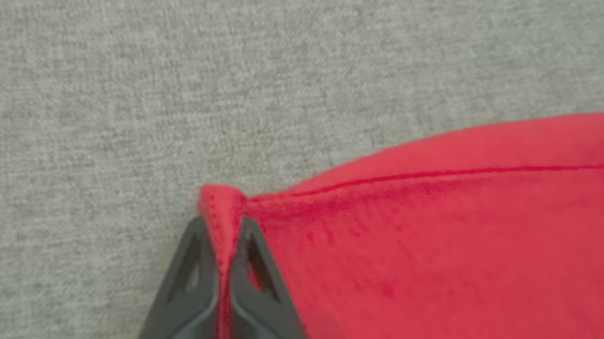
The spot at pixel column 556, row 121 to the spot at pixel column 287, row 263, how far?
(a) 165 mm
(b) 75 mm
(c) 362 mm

(b) 75 mm

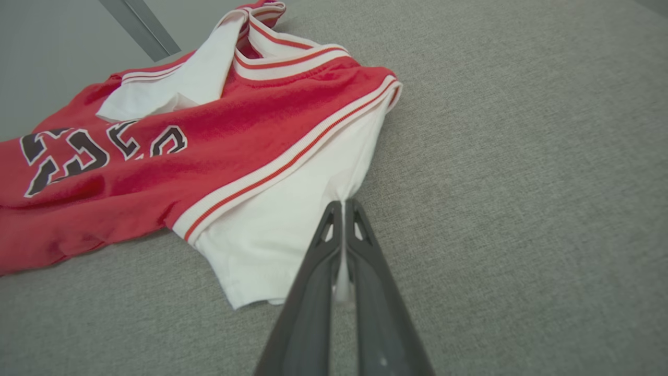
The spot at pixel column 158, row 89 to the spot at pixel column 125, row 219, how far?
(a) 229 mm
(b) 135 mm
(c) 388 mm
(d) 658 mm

(b) 135 mm

